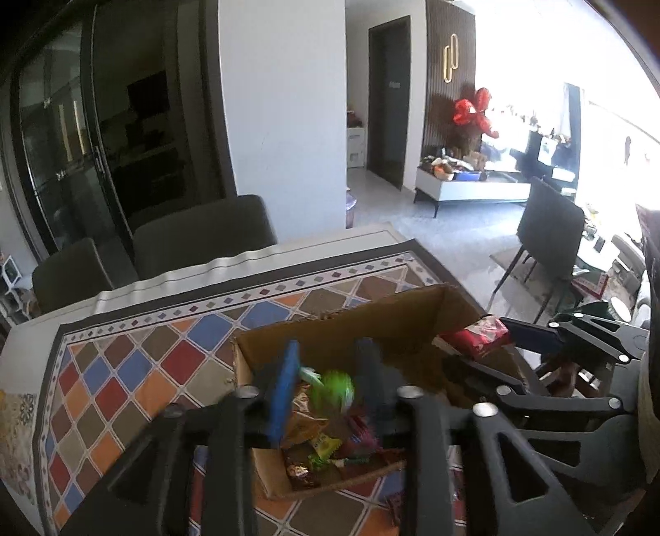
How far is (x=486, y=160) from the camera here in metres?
2.234

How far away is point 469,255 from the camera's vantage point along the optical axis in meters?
1.788

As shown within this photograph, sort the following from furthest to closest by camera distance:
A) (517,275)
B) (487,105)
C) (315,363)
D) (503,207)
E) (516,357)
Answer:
(503,207)
(487,105)
(517,275)
(516,357)
(315,363)

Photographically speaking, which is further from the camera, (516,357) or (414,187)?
(414,187)

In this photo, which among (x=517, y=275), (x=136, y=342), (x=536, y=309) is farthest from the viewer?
(x=517, y=275)

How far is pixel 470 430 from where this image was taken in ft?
0.197

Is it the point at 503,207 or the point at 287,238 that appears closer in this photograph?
the point at 287,238

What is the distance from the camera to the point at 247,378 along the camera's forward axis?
0.209m

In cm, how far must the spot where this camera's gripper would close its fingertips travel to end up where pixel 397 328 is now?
16.7

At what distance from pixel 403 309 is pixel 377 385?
7.17 inches

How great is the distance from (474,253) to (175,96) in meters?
2.319

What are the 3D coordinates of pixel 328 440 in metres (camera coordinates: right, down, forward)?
(0.002, 0.176, 0.240)

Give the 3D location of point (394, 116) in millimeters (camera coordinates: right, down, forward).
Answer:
(808, -1942, 2491)

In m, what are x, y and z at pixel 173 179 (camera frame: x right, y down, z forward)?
(-1.834, -1.198, 2.462)

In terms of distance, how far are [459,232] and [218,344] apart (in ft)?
7.246

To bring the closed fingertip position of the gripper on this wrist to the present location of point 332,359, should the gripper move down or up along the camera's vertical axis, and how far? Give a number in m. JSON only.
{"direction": "down", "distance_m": 0.054}

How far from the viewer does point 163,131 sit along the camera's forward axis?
217.7 centimetres

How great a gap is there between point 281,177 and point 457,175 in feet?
5.328

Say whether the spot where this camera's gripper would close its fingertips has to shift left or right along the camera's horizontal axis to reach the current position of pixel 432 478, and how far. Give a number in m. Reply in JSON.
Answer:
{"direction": "right", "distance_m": 0.025}

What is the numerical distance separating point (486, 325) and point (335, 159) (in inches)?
50.97

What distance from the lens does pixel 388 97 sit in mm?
2471

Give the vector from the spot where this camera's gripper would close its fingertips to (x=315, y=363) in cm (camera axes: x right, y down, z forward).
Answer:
(-1.2, 5.7, 14.0)

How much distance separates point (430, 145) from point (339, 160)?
1.430 metres

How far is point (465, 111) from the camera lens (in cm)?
173.4

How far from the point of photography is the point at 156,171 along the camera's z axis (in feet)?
7.597

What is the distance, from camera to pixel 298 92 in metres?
0.944

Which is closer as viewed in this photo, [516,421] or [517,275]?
[516,421]
